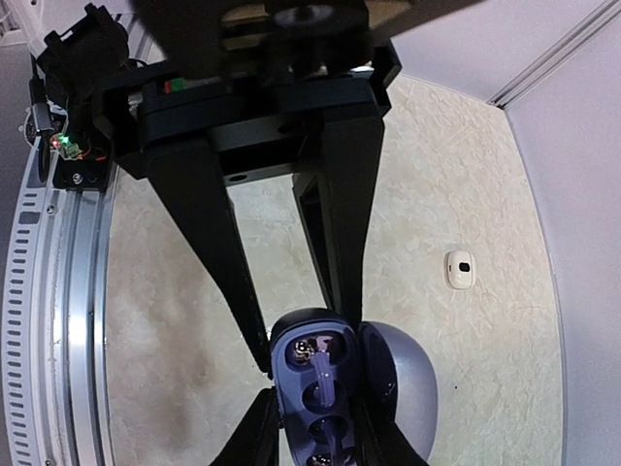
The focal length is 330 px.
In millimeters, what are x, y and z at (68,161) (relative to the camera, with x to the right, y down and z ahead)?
(-272, -78, 296)

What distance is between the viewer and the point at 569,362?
1.552 feet

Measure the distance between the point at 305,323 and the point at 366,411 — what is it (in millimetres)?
30

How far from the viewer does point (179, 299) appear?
313 mm

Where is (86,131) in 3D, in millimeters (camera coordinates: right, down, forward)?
(-254, -113, 303)

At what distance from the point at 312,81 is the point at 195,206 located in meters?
0.049

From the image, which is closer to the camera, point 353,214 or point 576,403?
point 353,214

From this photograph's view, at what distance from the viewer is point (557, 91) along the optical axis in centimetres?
51.2

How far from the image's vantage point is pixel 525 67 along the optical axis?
1.825 feet

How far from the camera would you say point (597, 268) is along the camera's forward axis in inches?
17.46

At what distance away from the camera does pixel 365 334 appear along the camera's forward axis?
0.301ft

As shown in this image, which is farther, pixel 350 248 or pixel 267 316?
pixel 267 316

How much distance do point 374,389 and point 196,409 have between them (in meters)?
0.271

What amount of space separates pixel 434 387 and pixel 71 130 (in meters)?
0.396

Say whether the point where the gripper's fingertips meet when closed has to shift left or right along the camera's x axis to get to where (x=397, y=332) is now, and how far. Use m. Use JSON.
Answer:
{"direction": "right", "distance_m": 0.022}

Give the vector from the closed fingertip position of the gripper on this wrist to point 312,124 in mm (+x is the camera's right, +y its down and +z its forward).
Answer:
(-1, -85, 4)

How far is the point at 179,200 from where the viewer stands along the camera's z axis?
0.085 m

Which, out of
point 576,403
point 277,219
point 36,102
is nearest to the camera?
point 36,102

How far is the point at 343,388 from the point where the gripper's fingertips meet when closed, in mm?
10

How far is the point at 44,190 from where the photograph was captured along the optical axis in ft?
0.951

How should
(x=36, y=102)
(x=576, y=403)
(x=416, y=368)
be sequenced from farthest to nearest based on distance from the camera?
(x=576, y=403), (x=36, y=102), (x=416, y=368)

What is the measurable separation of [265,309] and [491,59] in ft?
2.070

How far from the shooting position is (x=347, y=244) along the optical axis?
3.95 inches

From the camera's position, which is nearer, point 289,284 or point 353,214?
point 353,214

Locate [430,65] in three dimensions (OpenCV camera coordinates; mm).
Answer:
(233, -327, 568)

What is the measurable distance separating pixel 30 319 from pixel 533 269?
0.731 m

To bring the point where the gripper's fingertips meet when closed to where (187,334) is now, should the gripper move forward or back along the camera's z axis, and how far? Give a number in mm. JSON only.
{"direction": "forward", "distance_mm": 211}
